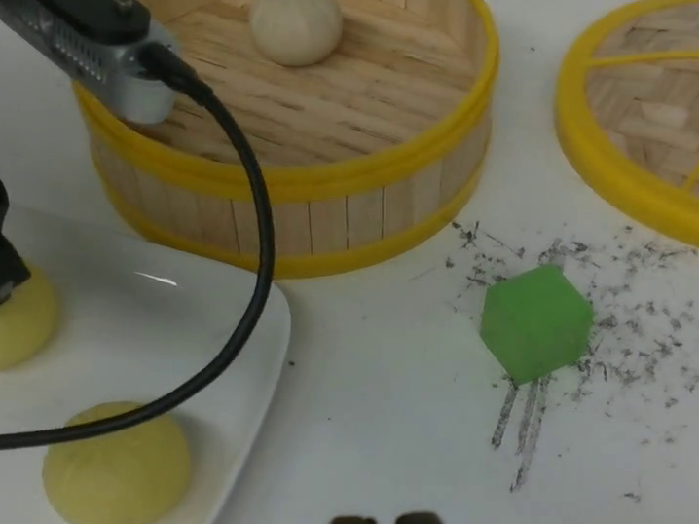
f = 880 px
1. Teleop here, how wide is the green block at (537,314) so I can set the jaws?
I'd say 0.050 metres.
